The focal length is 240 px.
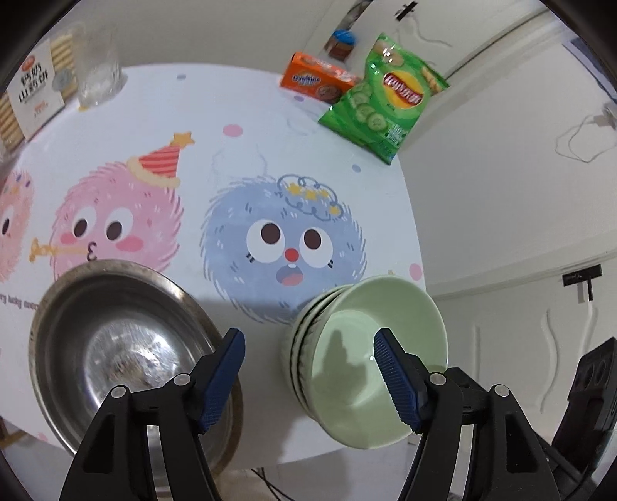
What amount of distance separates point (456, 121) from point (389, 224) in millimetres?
1034

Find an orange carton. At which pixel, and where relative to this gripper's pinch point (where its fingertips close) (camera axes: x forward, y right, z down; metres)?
[316,81], offset (0.142, 0.010, -0.320)

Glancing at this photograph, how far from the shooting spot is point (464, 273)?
35.19 inches

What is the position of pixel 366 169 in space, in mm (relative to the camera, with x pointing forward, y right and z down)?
(310, 81, -144)

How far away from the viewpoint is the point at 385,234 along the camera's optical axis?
0.966 feet

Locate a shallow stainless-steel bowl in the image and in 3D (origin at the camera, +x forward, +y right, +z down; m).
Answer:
[127, 343], at (0.153, -0.157, 0.062)

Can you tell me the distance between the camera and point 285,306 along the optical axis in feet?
0.729

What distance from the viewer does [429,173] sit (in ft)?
3.398

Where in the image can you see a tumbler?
(98, 73)

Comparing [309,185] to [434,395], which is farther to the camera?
[309,185]

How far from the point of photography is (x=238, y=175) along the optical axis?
9.03 inches

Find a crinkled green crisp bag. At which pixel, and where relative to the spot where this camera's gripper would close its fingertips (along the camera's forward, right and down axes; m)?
(385, 96), offset (0.116, 0.103, -0.272)

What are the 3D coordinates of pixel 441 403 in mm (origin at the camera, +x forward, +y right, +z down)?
(61, 44, 44)

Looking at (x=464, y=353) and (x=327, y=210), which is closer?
(x=327, y=210)

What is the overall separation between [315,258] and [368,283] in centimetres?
10.7

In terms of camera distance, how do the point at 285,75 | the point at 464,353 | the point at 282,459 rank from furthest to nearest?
the point at 464,353
the point at 285,75
the point at 282,459

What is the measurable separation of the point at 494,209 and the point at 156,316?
1.084m

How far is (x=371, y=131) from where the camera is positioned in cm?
27.9

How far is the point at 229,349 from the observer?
0.094 meters

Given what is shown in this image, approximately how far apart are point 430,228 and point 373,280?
1100 mm

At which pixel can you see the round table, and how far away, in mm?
(215,127), 230 mm

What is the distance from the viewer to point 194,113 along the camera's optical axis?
0.222 metres
